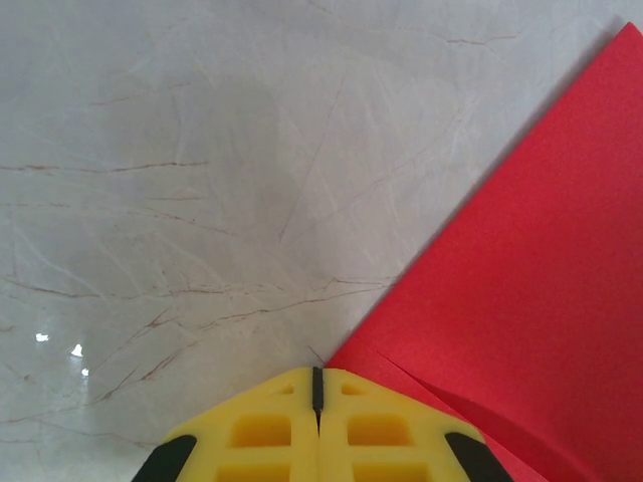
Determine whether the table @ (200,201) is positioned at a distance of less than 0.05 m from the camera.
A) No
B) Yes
A
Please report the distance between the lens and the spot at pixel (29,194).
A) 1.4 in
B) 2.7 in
B
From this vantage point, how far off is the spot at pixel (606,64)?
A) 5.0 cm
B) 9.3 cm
B
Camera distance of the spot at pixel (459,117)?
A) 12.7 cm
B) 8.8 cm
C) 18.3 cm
B
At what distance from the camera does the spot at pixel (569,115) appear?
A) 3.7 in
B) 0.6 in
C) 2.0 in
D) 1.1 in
A
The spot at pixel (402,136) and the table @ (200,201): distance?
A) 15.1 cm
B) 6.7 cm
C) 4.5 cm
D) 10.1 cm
C
